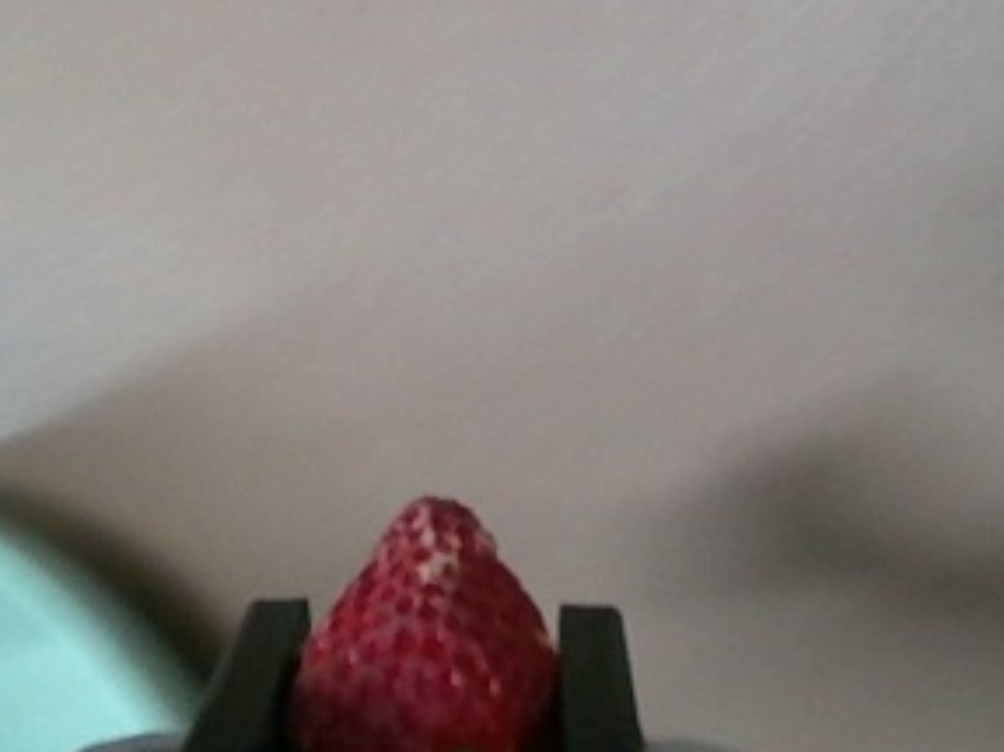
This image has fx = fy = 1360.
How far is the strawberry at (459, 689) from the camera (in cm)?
14.0
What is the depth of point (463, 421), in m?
0.241
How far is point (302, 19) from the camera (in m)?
0.246
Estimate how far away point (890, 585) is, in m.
0.208
